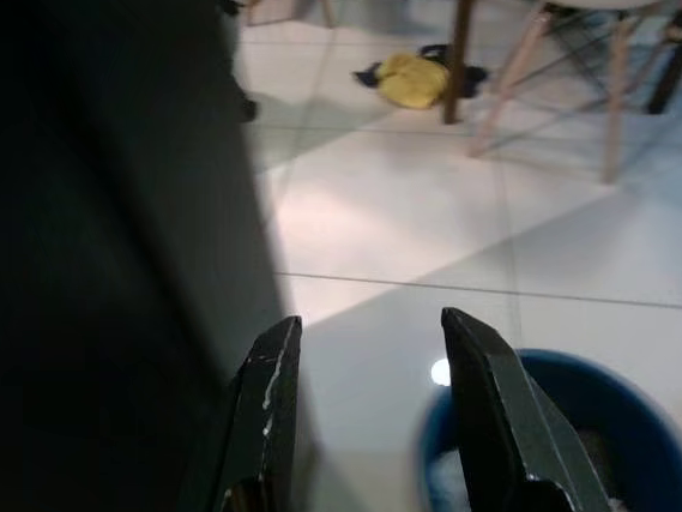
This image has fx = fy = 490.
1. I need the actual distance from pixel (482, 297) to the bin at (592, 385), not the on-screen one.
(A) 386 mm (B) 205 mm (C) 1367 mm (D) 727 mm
(A) 386 mm
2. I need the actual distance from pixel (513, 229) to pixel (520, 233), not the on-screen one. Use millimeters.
17 mm
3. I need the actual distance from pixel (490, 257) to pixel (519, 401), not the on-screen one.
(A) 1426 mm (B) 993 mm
(B) 993 mm
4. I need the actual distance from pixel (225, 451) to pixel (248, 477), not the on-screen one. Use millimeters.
6 mm
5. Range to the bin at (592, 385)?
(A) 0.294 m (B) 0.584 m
(B) 0.584 m
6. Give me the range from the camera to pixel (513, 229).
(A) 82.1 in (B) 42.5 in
(B) 42.5 in
